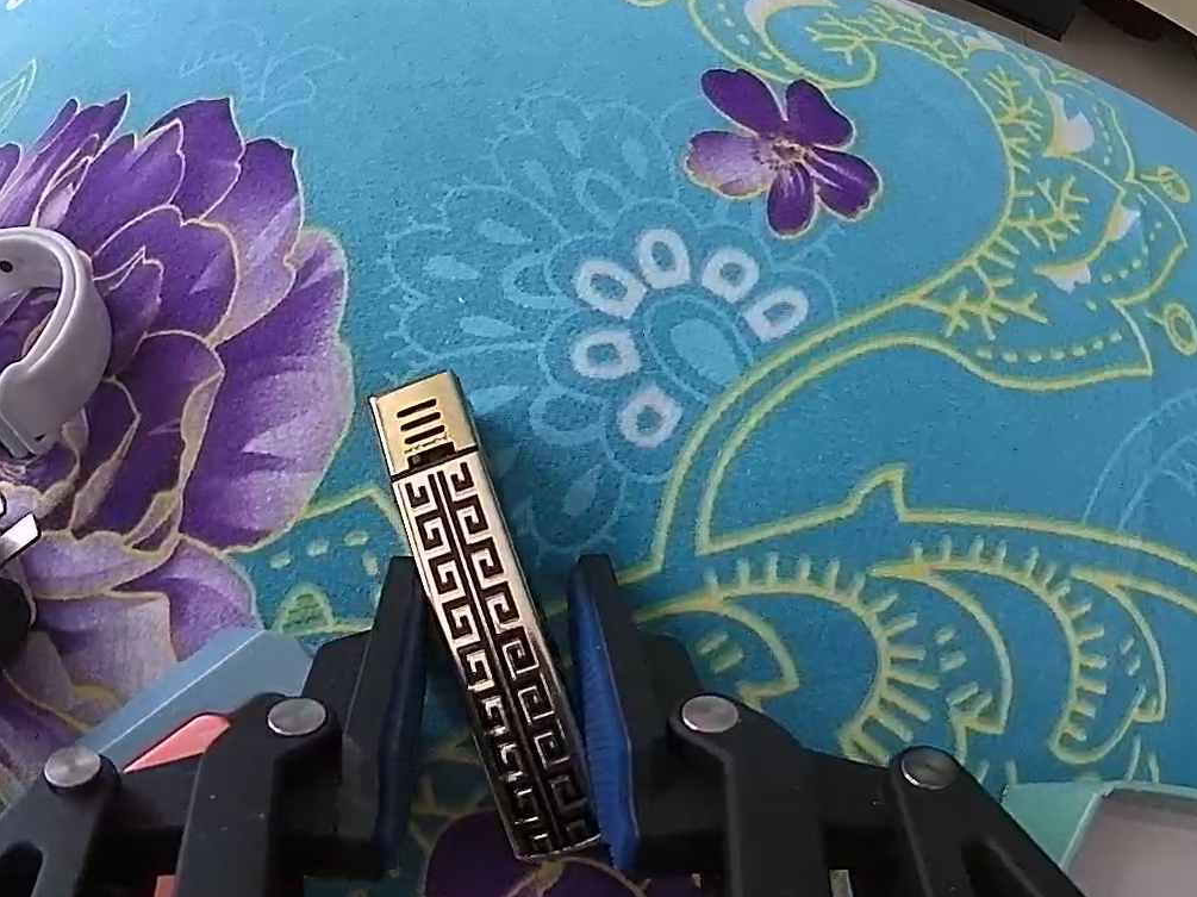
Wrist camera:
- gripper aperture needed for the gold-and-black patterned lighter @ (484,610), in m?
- 0.014 m.
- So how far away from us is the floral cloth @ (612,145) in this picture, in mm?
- 154 mm.
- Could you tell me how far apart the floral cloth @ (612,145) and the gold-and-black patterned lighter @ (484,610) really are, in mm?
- 104 mm.
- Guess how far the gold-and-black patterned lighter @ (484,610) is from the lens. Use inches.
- 4.1 in.
